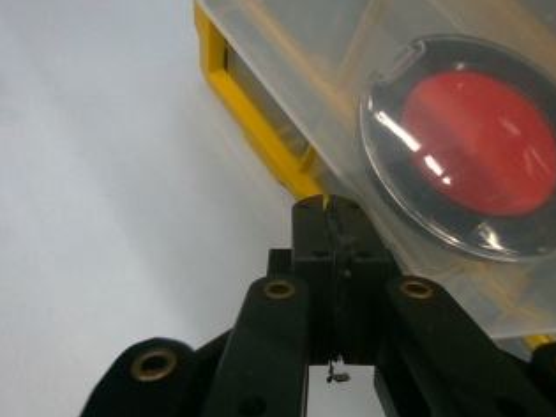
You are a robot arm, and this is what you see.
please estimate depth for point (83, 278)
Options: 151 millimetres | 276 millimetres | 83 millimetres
276 millimetres
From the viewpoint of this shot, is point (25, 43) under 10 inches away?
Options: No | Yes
No
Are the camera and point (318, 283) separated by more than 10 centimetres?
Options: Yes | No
No
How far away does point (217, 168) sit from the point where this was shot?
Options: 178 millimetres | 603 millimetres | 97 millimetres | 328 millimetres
328 millimetres
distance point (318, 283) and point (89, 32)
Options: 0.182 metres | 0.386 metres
0.386 metres
